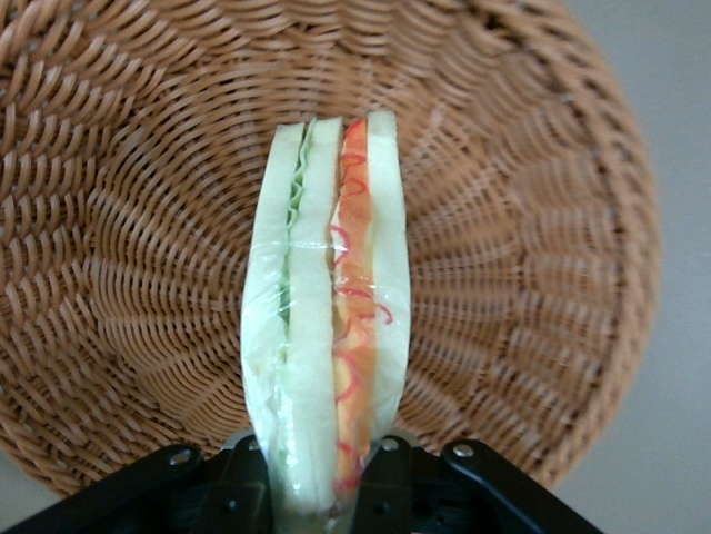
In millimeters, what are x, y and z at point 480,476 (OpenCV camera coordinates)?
(29, 49, 102)

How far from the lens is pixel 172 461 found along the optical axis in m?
0.111

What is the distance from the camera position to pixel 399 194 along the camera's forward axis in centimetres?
14.7

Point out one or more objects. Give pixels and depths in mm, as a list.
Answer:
- sandwich (329,335): 120 mm
- basket (143,223): 203 mm

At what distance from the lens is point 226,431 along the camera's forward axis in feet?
0.783

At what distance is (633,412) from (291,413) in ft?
0.754

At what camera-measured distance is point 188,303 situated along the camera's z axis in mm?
216

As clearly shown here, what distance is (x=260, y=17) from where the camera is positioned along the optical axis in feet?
0.554

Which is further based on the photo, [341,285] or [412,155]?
[412,155]

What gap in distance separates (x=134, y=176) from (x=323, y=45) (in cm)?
10.4

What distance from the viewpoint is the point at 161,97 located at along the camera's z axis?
188 mm

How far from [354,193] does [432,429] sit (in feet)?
0.508

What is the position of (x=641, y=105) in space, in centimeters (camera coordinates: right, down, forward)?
(13.2, -7.8, 20.0)

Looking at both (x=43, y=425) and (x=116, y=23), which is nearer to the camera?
(x=116, y=23)

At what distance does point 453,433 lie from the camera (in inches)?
9.27

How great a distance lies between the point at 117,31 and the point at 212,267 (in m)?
0.103

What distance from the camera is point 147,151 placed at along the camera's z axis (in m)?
0.196

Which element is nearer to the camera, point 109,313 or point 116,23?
point 116,23
